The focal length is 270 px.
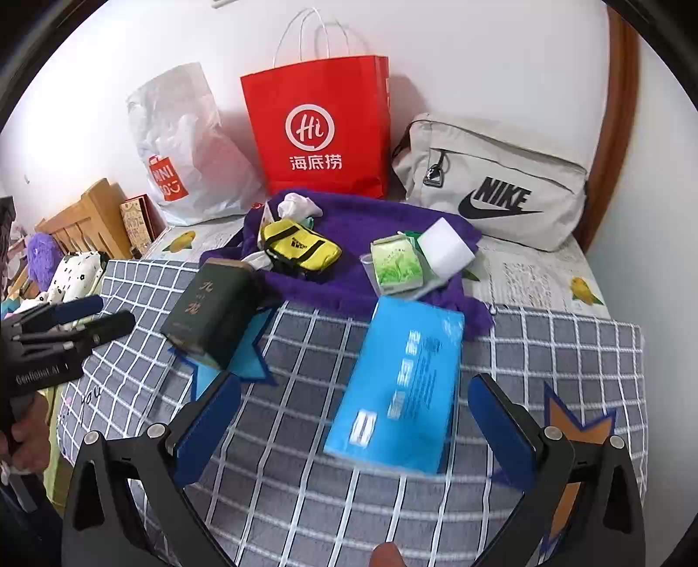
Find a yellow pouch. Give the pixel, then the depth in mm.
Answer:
(301, 251), 349 mm

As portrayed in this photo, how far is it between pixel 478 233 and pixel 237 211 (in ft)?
1.449

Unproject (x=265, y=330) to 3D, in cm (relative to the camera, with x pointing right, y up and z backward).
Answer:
(-10.7, -4.1, -31.1)

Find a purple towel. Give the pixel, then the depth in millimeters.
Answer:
(375, 222), 430 millimeters

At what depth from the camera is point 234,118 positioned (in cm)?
46.3

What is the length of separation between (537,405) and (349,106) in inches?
18.35

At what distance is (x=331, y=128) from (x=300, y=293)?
268mm

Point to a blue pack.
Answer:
(406,384)

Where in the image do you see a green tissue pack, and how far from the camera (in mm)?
(397,264), 318 mm

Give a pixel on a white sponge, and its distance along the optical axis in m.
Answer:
(445, 246), 0.304 m

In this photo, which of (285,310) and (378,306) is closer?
(378,306)

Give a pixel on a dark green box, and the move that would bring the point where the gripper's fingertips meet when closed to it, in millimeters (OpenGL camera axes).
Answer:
(210, 305), offset (-159, 27, -134)

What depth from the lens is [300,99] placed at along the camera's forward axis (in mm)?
331

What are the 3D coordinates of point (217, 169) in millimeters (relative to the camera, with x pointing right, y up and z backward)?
(-247, 230, -400)

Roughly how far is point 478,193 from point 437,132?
4.62 inches

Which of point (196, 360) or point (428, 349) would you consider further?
point (196, 360)

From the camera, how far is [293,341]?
0.300m

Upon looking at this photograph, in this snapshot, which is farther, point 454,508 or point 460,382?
point 460,382

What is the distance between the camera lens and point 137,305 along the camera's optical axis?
0.352 m

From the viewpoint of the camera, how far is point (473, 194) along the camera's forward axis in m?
0.364

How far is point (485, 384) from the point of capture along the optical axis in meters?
0.092

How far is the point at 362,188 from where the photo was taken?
441mm

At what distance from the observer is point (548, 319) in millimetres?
276
